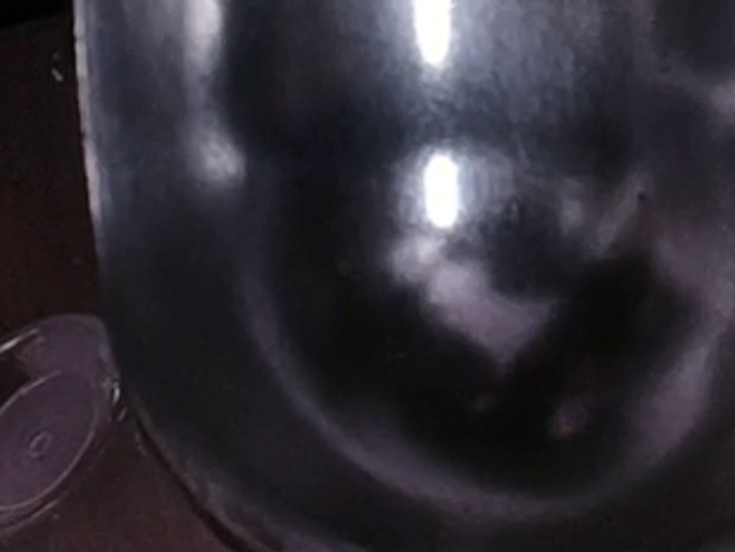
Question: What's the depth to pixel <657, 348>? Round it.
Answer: The photo places pixel <657, 348> at a depth of 11 centimeters.

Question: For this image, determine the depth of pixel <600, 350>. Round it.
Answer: In camera coordinates, pixel <600, 350> has a depth of 12 centimeters.

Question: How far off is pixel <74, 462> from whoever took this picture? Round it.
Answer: Measured from the camera, pixel <74, 462> is 19 centimeters away.

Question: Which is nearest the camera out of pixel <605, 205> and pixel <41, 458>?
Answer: Between pixel <605, 205> and pixel <41, 458>, the lens is nearest to pixel <605, 205>.

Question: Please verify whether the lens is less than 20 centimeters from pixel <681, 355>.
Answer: Yes.

